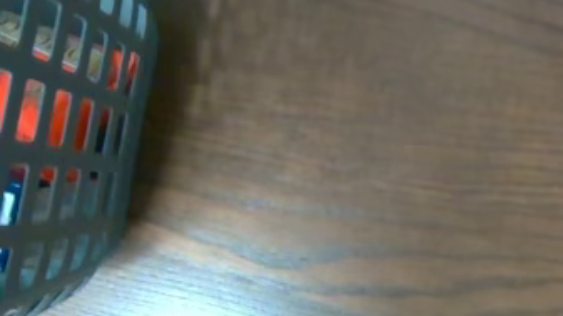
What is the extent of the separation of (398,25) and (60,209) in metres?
0.23

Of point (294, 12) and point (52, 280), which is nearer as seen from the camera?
point (52, 280)

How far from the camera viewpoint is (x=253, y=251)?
36.2 cm

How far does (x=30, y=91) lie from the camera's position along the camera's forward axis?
24.2 cm

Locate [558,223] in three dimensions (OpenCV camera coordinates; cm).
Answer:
(17.3, 4.0, 32.0)

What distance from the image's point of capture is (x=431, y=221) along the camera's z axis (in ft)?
1.11

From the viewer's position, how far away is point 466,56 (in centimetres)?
34.1

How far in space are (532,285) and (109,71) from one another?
0.917 feet

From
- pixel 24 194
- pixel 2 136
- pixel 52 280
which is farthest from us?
pixel 52 280

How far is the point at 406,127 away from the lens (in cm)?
34.6

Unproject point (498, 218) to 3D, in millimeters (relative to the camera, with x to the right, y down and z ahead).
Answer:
(137, 38, 328)

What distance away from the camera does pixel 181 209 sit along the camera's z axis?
0.38 meters

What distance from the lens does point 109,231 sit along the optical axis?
352 millimetres

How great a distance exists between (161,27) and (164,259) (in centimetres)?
16.0

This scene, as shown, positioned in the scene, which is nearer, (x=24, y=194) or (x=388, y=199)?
(x=24, y=194)

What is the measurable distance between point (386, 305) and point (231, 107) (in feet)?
0.55

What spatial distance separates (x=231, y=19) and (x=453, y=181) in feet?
0.61

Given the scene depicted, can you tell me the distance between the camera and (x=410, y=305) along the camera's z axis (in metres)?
0.34

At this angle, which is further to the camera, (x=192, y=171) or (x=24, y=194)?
(x=192, y=171)

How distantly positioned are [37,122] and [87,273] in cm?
11.8

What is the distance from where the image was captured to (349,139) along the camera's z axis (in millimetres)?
354

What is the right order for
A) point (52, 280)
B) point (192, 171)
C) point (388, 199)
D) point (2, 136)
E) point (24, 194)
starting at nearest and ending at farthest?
point (2, 136) → point (24, 194) → point (52, 280) → point (388, 199) → point (192, 171)

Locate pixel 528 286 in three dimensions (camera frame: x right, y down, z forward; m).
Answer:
(0.154, 0.080, 0.321)
